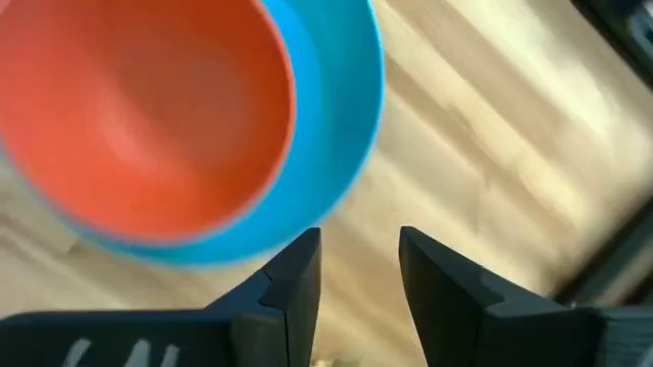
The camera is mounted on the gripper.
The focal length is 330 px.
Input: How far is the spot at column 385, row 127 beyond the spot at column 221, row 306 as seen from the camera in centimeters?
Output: By about 20.1 centimetres.
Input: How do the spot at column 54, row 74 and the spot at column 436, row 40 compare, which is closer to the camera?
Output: The spot at column 54, row 74 is the nearer one.
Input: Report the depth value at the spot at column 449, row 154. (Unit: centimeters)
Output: About 27.0 centimetres.
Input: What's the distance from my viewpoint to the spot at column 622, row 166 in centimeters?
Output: 28.5 centimetres from the camera.
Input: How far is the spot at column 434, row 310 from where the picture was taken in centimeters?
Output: It's 7.9 centimetres away.
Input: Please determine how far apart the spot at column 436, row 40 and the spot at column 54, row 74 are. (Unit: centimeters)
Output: Close to 25.3 centimetres.
